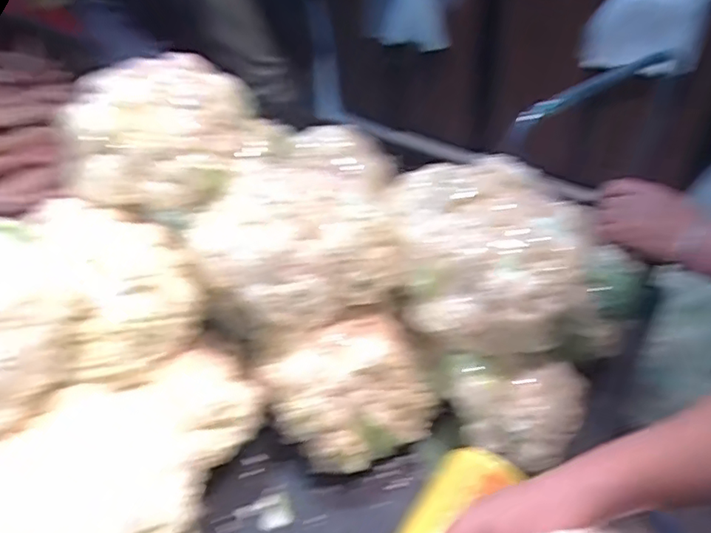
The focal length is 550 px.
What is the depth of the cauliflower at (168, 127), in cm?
63.5
